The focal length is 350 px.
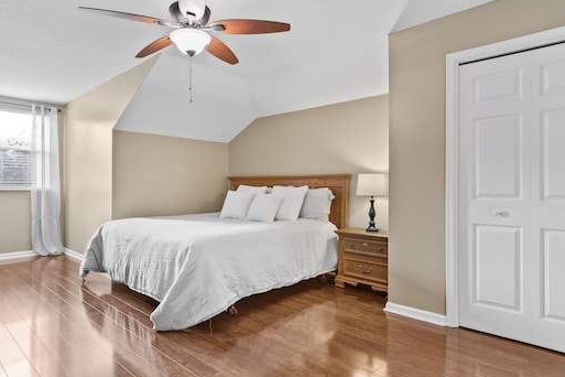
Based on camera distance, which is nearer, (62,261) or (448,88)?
(448,88)

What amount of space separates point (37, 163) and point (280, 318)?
14.7 ft

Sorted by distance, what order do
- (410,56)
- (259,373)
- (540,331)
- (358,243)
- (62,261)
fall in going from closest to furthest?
(259,373), (540,331), (410,56), (358,243), (62,261)

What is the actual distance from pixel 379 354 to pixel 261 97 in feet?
11.8

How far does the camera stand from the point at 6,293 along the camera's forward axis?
324 cm

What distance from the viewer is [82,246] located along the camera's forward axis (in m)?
4.85

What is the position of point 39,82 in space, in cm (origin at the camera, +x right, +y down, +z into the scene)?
(-307, -134, 413)

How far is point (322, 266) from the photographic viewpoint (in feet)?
12.3

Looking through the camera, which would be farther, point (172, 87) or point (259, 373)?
point (172, 87)

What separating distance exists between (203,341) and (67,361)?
816 mm

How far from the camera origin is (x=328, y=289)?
3.68 metres

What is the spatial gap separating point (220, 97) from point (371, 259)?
286 centimetres

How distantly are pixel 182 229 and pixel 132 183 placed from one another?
1819 mm

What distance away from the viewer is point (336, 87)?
4182mm

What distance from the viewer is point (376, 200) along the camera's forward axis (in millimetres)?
4085

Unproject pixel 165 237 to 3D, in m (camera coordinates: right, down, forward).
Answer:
(-0.98, 0.41, 2.86)

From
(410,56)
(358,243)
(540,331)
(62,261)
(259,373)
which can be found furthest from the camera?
(62,261)

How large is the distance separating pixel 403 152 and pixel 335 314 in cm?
145

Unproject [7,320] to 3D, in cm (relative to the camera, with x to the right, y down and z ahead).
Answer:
(-216, 103, 260)

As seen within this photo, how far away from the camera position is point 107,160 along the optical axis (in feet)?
14.3

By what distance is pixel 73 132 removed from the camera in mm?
5092

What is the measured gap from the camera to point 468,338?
255 cm

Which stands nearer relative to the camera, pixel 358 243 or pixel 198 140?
pixel 358 243
